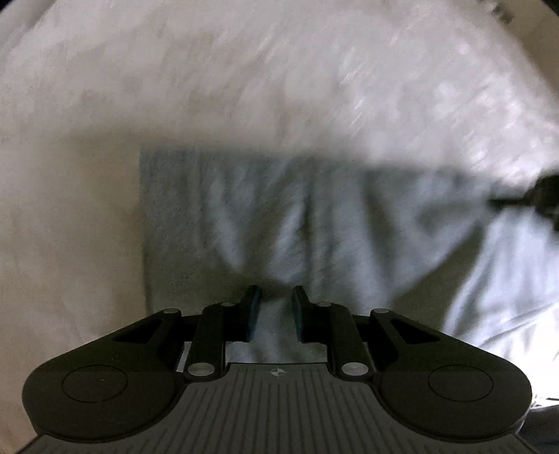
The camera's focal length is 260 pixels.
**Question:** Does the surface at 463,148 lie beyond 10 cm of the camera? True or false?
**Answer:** True.

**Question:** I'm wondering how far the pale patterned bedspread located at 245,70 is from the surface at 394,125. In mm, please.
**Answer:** Around 143 mm.

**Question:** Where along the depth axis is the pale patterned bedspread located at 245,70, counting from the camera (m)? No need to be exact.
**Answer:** Around 0.19 m.

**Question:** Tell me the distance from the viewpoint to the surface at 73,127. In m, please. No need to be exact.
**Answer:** Around 0.15 m.

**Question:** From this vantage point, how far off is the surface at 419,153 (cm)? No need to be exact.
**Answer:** Around 20 cm.

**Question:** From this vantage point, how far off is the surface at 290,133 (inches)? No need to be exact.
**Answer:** Around 7 in.

